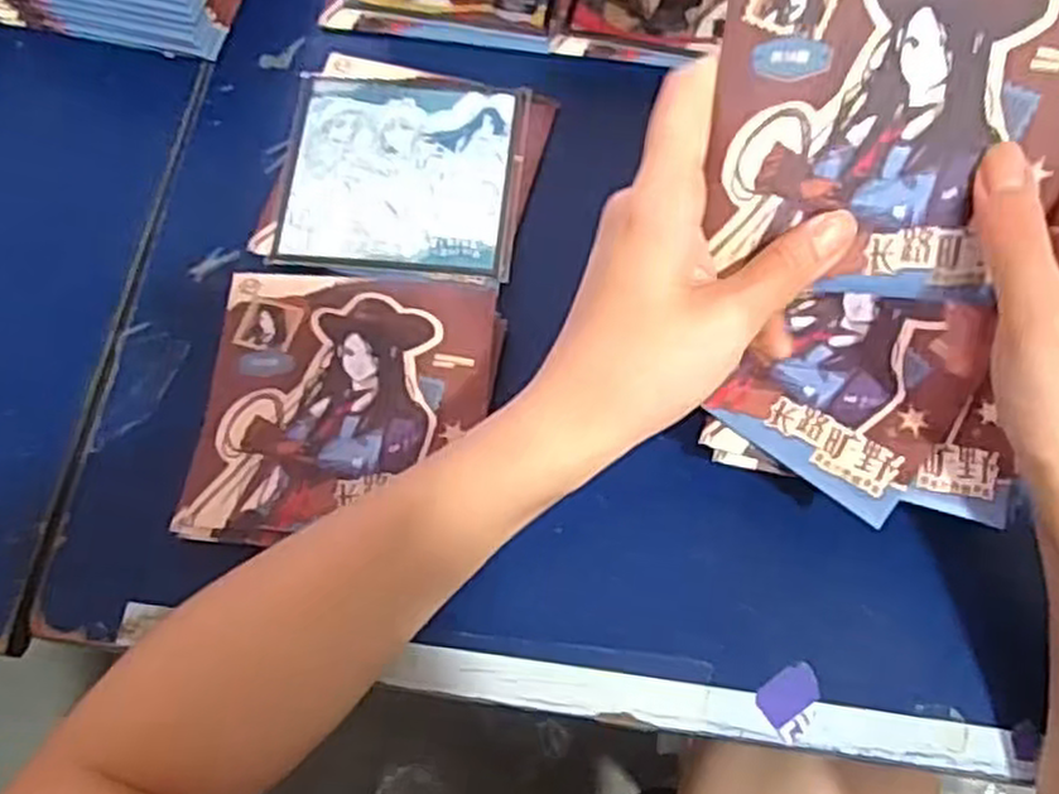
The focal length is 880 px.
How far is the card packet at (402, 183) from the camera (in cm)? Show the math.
Edge pixels: (285, 155), (527, 202)
Real size ~ 11.7 cm
Size in the image = sqrt((527 - 285)**2 + (202 - 155)**2) = 247 px
Depth = focal length * real size / size in the image = 880 * 11.7 / 247 = 41.7 cm
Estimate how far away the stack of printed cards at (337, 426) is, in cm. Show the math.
Edge pixels: (172, 534), (493, 291)
Real size ~ 17.3 cm
Size in the image = sqrt((493 - 172)**2 + (534 - 291)**2) = 403 px
Depth = focal length * real size / size in the image = 880 * 17.3 / 403 = 37.8 cm
